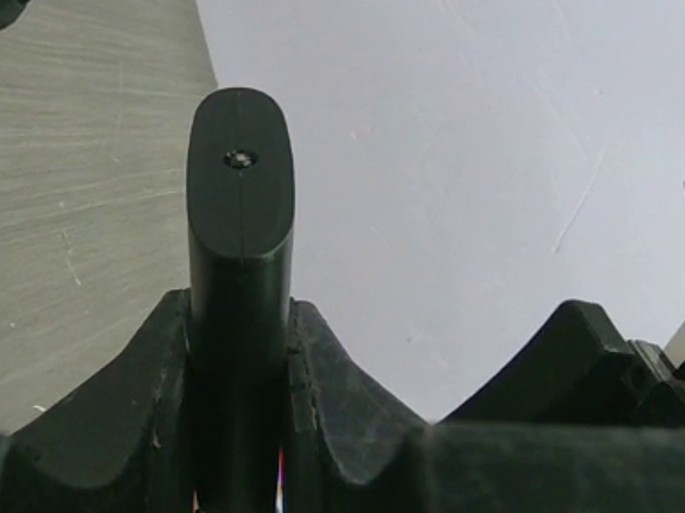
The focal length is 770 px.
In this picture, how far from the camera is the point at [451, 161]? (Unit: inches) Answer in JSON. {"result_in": 33.0}
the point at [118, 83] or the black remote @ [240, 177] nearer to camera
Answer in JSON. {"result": "black remote @ [240, 177]"}
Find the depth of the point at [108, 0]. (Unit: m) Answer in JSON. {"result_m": 0.622}
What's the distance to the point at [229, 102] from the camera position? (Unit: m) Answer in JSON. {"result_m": 0.110}
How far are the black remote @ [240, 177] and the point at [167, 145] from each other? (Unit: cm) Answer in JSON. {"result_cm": 60.4}
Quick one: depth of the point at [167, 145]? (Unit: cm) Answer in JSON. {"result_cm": 68.0}
